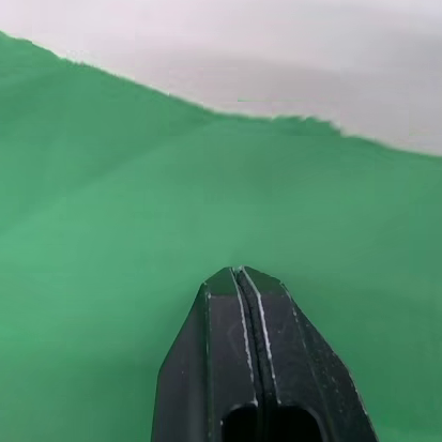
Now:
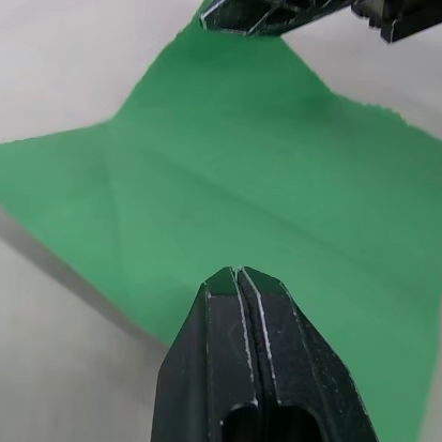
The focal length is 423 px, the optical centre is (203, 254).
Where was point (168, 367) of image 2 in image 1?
on the gripper
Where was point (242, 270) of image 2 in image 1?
on the gripper
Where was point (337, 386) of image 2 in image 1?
on the gripper
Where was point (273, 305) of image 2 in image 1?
on the gripper
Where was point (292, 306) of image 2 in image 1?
on the gripper
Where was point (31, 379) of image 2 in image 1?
out of view
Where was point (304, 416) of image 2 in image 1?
on the gripper
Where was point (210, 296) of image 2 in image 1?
on the gripper
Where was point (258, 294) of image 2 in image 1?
on the gripper
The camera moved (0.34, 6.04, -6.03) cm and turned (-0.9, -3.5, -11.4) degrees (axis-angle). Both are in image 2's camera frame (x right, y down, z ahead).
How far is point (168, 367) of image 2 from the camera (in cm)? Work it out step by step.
Match in image 1: it moves with the camera, so can't triangulate
Depth by eye ≈ 6.8 cm
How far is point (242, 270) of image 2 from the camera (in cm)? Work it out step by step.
Match in image 1: it moves with the camera, so can't triangulate
Depth by eye ≈ 8.8 cm
